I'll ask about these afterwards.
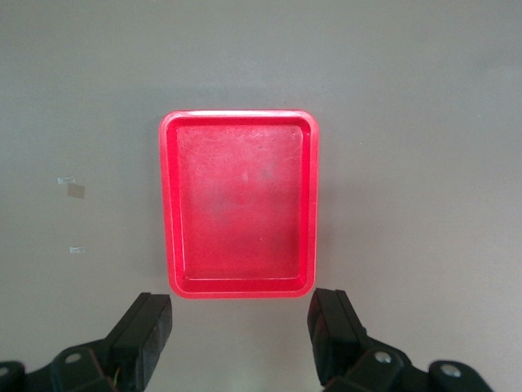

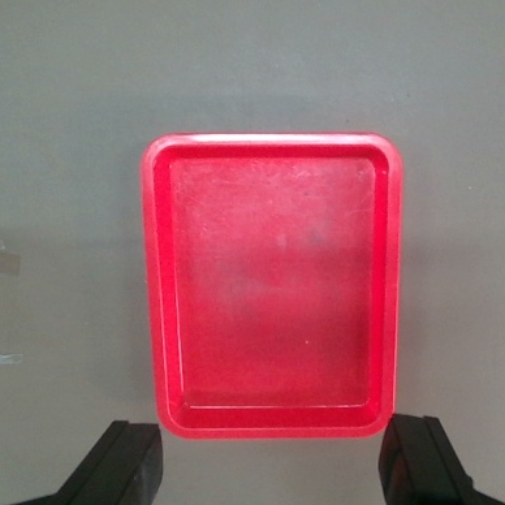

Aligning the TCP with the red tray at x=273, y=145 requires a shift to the left.
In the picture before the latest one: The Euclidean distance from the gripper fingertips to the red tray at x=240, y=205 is 41.1 cm.
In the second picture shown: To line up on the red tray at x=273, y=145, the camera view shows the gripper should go up.
